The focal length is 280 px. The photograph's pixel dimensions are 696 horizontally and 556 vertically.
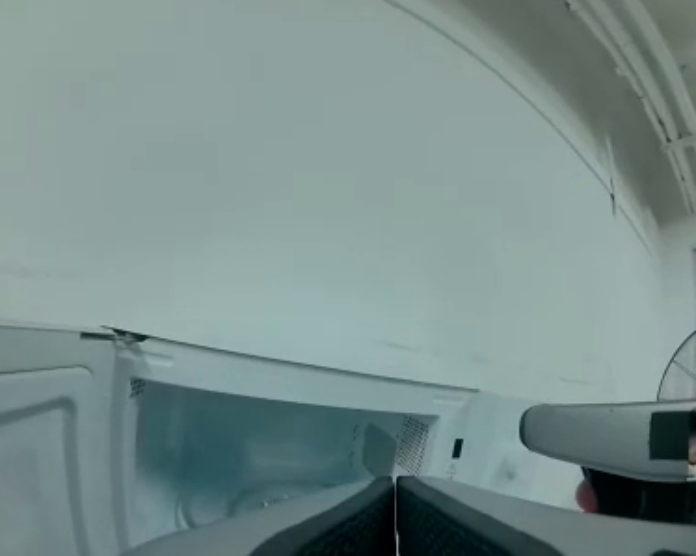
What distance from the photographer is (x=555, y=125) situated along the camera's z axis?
3.551ft

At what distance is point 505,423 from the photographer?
0.250 meters

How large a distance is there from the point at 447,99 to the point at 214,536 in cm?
102.1

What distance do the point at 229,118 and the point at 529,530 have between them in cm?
68.2

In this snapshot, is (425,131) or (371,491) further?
(425,131)

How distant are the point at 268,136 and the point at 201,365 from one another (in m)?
0.497

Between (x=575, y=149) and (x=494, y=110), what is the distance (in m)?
0.641

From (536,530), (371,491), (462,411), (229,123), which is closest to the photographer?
(536,530)

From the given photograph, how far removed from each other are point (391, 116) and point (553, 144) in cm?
86.6

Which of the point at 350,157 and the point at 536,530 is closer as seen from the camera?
the point at 536,530

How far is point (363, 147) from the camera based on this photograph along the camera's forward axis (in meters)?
0.633

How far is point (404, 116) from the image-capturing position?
2.313 ft

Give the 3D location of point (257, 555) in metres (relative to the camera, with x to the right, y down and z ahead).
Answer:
(-0.026, 0.067, 0.048)

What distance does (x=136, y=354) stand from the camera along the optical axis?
18.7 centimetres

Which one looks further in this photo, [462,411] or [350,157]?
[350,157]

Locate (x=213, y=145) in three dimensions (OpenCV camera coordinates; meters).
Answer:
(-0.252, -0.254, 0.511)

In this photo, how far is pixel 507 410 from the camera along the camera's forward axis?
0.830ft

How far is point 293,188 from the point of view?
1.810 ft

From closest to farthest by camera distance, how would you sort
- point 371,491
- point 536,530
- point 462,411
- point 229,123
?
point 536,530
point 371,491
point 462,411
point 229,123

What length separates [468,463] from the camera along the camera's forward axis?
9.30 inches

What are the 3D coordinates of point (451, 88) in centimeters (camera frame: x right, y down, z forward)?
(30.2, -61.7, 81.3)

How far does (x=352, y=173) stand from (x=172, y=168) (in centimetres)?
34.6

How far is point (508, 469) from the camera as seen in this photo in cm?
24.1
